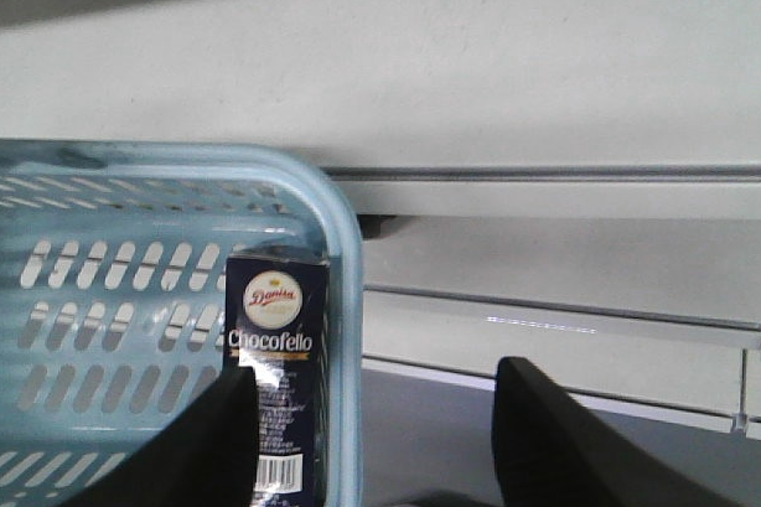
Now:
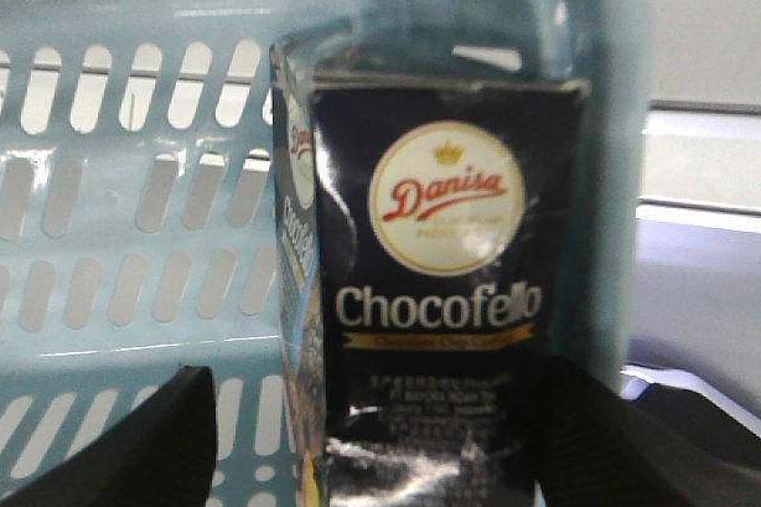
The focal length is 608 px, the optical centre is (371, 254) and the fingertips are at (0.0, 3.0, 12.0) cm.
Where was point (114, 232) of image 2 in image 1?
[145, 350]
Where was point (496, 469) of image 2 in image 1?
[289, 416]
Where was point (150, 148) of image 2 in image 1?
[175, 301]
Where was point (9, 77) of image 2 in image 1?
[104, 258]
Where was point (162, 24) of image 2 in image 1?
[194, 233]
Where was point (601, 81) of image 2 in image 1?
[341, 269]
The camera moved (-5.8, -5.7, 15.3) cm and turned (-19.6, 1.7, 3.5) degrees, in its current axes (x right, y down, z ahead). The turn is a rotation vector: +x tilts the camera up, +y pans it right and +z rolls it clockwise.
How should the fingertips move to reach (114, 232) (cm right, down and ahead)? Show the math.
Same point in image 1: (145, 350)
Lens distortion: small
With the camera's turn undone = (145, 350) rotated by (19.6, -1.7, -3.5) degrees = (124, 154)
Disparity in y = 154 − 232 = -78 px
Pixels from centre = 154 − 254 = -100 px
Depth = (focal length × move down − pixels from centre × move ahead) / disparity = (608 × (-5.7) − (-100) × 15.3) / (-78) = (-3465.6 − (-1530)) / (-78) = -1935.6 / (-78) = 24.8 cm
Right of the camera = (x − centre x) × depth / focal length = (114 − 371) × 24.8 / 608 = -10.5 cm
Down from the camera = (y − centre y) × depth / focal length = (232 − 254) × 24.8 / 608 = -0.9 cm
Offset = (right, down, depth) − fingertips = (-10.5, -0.9, 24.8) − (0.0, 3.0, 12.0) = (-10.5, -3.9, 12.8) cm
Between the fingers? no
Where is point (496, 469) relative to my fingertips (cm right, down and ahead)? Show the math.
Same point in image 1: (289, 416)
Lens distortion: small
With the camera's turn undone = (289, 416) rotated by (19.6, -1.7, -3.5) degrees = (277, 210)
Disparity in y = 210 − 469 = -259 px
Pixels from centre = 210 − 254 = -44 px
Depth = (focal length × move down − pixels from centre × move ahead) / disparity = (608 × (-5.7) − (-44) × 15.3) / (-259) = (-3465.6 − (-673.2)) / (-259) = -2792.4 / (-259) = 10.8 cm
Right of the camera = (x − centre x) × depth / focal length = (496 − 371) × 10.8 / 608 = 2.2 cm
Down from the camera = (y − centre y) × depth / focal length = (469 − 254) × 10.8 / 608 = 3.8 cm
Offset = (right, down, depth) − fingertips = (2.2, 3.8, 10.8) − (0.0, 3.0, 12.0) = (2.2, 0.8, -1.2) cm
Between the fingers? maybe
